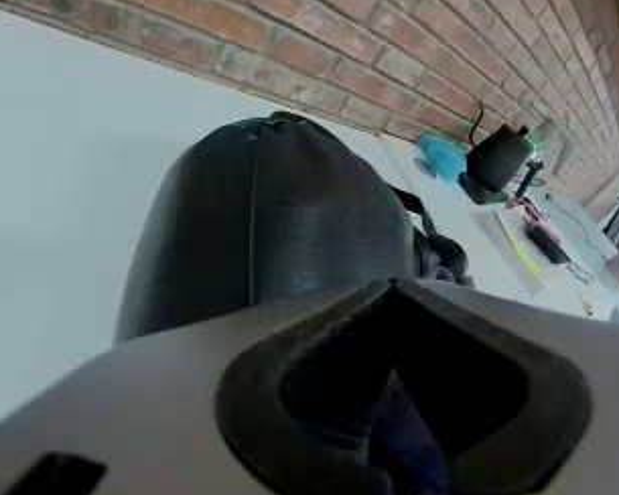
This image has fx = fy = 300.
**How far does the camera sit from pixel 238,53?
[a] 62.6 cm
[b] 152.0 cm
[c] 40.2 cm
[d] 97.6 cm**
[c]

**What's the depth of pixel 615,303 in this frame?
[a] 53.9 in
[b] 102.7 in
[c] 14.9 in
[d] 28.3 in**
[d]

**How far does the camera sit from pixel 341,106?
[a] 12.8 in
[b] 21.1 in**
[b]

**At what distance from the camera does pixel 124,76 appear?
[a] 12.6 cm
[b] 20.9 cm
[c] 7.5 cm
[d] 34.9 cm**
[d]

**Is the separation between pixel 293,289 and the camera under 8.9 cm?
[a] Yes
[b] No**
[b]

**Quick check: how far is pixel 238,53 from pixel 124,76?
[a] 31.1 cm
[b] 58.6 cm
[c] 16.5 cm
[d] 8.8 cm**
[c]

